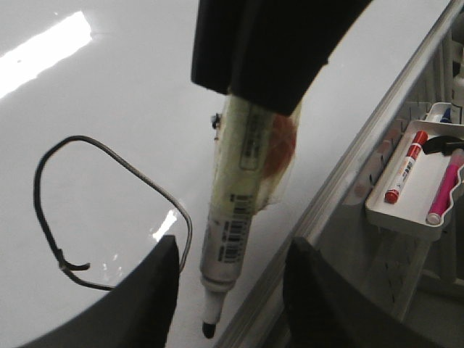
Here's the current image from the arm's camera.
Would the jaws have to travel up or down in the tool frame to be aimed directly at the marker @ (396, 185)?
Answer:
Down
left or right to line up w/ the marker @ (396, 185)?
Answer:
Right
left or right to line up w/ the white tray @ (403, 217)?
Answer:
Right
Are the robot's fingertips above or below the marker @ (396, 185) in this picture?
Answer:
Below
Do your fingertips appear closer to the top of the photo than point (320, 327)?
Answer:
Yes
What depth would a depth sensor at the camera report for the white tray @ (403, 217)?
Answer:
Around 43.2 centimetres
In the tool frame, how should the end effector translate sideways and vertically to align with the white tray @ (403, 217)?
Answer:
Right by 20.9 centimetres, then down by 14.4 centimetres
